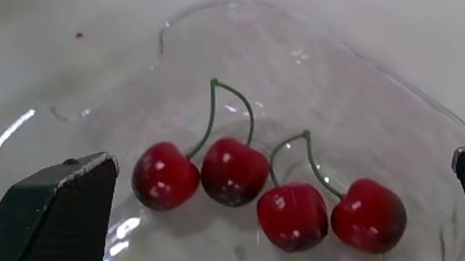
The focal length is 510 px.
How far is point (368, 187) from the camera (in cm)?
22.0
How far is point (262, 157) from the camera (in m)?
0.24
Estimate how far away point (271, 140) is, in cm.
26.1
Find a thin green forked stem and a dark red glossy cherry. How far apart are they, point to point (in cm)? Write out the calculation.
Thin green forked stem: pixel (213, 81), depth ~ 28.7 cm
Dark red glossy cherry: pixel (368, 219), depth ~ 21.4 cm
Difference in the image plane ~ 9.4 cm
Depth difference = 28.7 - 21.4 = 7.3 cm
Distance = sqrt(difference in the image plane**2 + depth difference**2) = sqrt(9.4**2 + 7.3**2) = 11.9 cm
